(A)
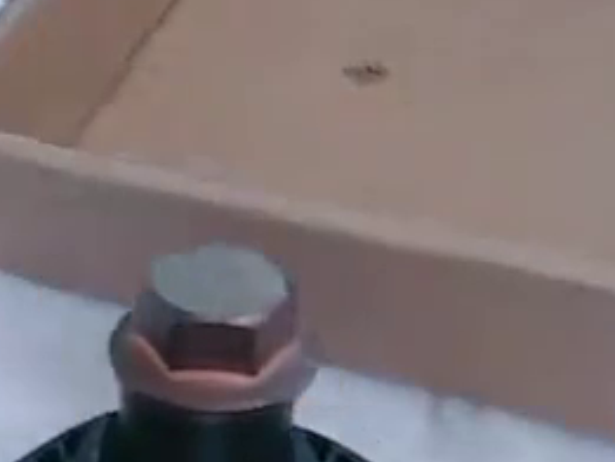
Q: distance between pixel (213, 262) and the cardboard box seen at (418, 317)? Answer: approx. 0.075 m
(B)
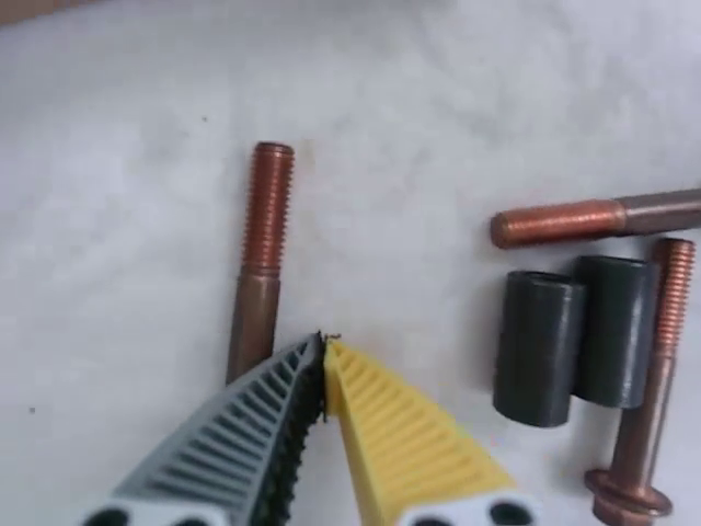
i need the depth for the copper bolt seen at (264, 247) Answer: approx. 0.127 m
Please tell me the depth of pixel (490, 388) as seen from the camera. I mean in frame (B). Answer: approx. 0.145 m
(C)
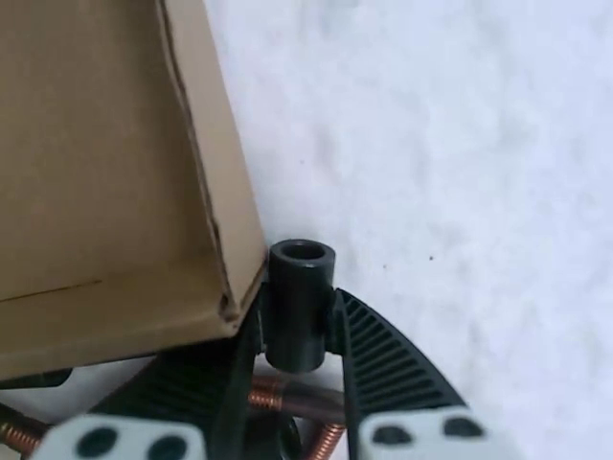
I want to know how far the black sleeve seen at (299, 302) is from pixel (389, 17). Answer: approx. 0.075 m
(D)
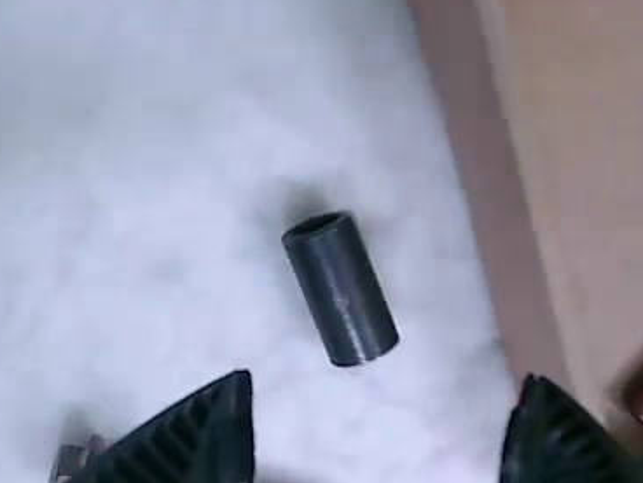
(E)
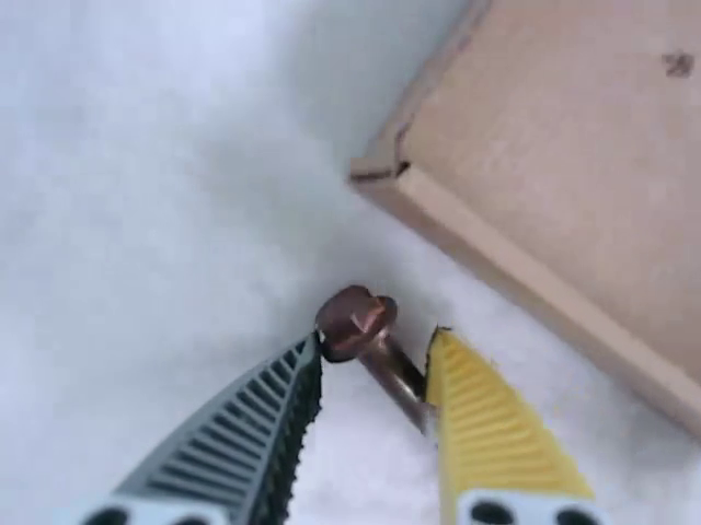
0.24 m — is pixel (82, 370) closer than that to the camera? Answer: yes
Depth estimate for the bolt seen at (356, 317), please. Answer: approx. 0.116 m
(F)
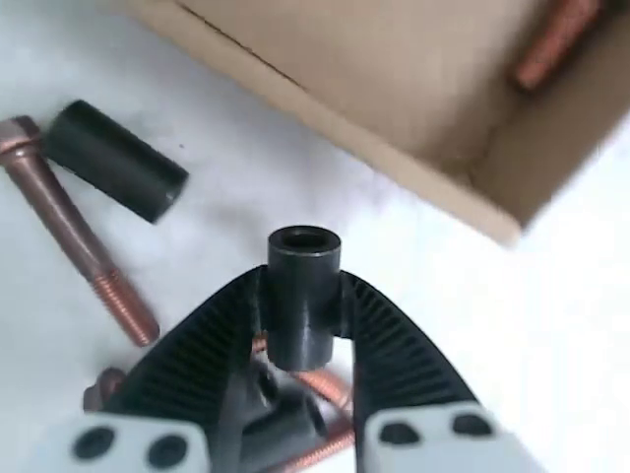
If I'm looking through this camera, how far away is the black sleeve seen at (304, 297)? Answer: approx. 0.114 m
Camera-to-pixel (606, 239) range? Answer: approx. 0.141 m
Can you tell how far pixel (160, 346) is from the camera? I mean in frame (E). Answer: approx. 0.125 m
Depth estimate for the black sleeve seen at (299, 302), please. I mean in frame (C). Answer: approx. 0.114 m
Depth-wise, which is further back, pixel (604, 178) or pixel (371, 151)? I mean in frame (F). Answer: pixel (604, 178)
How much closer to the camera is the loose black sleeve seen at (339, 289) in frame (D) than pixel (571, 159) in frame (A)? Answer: 0.054 m
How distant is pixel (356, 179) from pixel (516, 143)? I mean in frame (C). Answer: approx. 0.042 m
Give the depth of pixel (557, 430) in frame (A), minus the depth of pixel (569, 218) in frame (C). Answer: 0.070 m
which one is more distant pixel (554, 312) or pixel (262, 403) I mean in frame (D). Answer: pixel (262, 403)
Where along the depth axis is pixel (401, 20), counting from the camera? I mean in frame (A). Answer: approx. 0.269 m
